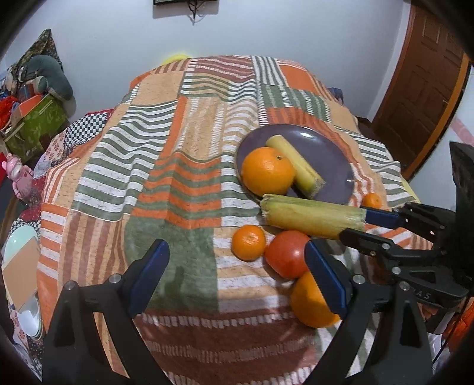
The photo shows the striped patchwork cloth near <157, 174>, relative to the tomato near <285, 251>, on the left.
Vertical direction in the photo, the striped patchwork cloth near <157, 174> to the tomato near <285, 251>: down.
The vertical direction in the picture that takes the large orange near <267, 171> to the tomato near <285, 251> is down.
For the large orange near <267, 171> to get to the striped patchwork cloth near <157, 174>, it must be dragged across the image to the left.
